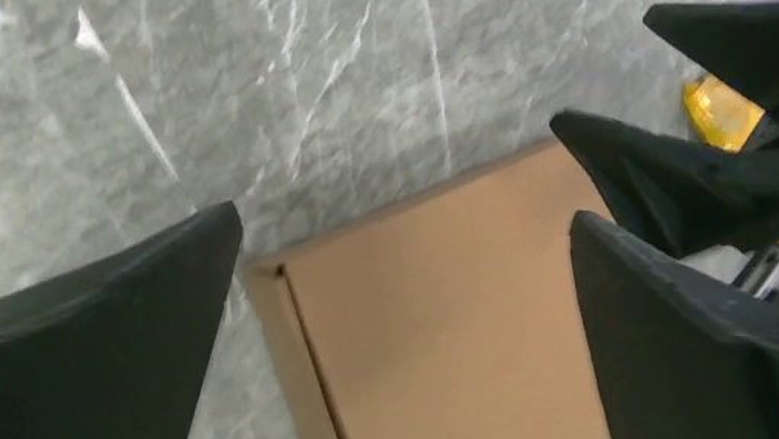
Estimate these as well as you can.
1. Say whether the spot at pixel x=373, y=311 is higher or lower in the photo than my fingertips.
Lower.
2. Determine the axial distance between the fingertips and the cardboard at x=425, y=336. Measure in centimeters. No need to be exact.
4 cm.
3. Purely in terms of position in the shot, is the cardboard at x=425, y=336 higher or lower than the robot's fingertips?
Lower.
